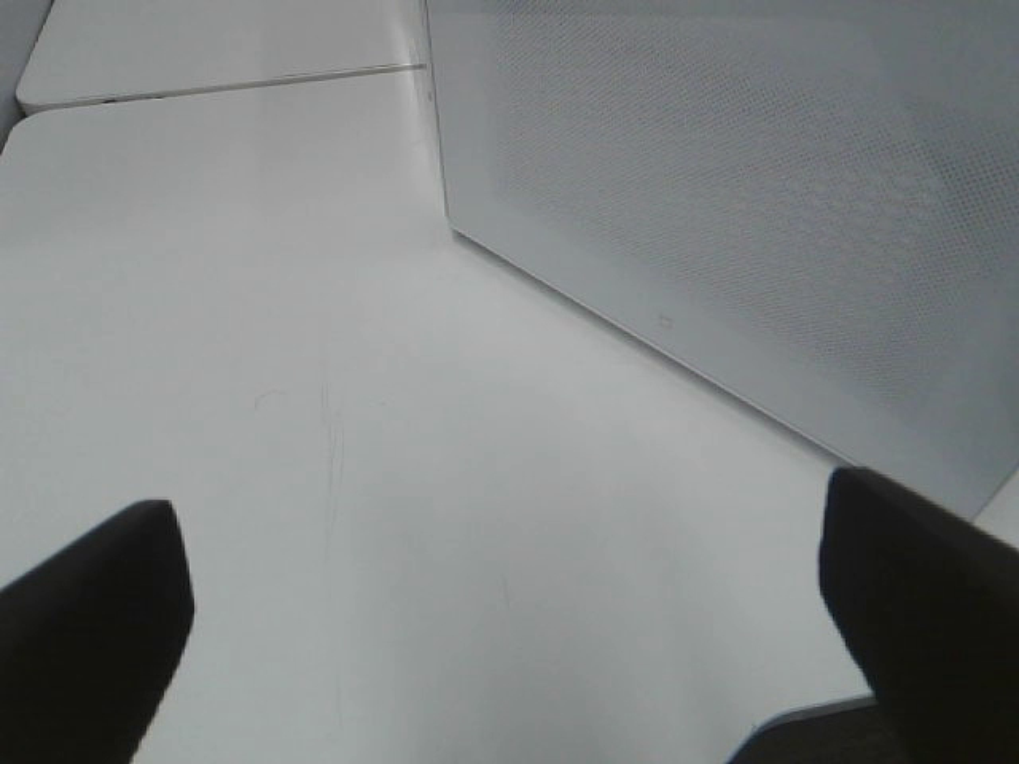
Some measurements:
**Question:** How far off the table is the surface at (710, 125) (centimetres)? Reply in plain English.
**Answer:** Its height is 17.0 centimeters.

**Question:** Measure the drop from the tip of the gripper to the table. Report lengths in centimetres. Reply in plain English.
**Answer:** I'd estimate 24.9 centimeters.

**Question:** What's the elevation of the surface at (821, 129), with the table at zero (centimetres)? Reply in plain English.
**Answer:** It's 18.9 centimeters up.

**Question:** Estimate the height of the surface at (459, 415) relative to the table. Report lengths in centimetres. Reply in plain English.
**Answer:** Its height is 0.0 centimeters.

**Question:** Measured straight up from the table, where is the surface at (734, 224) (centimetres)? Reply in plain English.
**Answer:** It's 12.7 centimeters up.

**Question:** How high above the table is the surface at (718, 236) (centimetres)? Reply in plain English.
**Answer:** It's 11.5 centimeters up.

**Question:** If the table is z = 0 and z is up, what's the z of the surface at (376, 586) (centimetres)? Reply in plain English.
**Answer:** It's 0.0 centimeters up.

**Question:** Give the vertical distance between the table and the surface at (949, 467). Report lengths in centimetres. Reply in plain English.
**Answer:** It's 5.9 centimeters up.

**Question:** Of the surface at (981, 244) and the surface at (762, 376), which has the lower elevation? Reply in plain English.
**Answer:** The surface at (762, 376) is lower.

